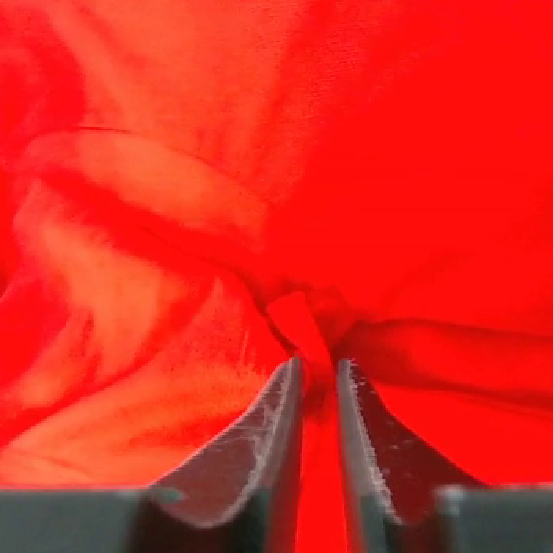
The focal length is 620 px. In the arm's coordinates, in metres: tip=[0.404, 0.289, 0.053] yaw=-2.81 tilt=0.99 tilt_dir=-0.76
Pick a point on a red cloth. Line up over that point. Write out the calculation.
Red cloth: at (506, 161)
Spot straight below the gripper: (385, 362)
Offset right in the picture: about 0.036 m
Offset up in the picture: about 0.052 m
Picture right, in the arm's axes = (cos(yaw), sin(yaw)) = (cos(-2.81), sin(-2.81)) = (-0.946, -0.326)
Picture up, in the arm's axes = (-sin(yaw), cos(yaw)) = (0.326, -0.946)
Move = offset right * picture right + offset up * picture up = 0.036 * (-0.946, -0.326) + 0.052 * (0.326, -0.946) = (-0.017, -0.061) m
Target = tip + move = (0.404, 0.289) + (-0.017, -0.061) = (0.387, 0.228) m
Length of the move = sqrt((-0.017)^2 + (-0.061)^2) = 0.063 m
Already lined up (within 0.02 m)? 0.063 >= 0.02, so no
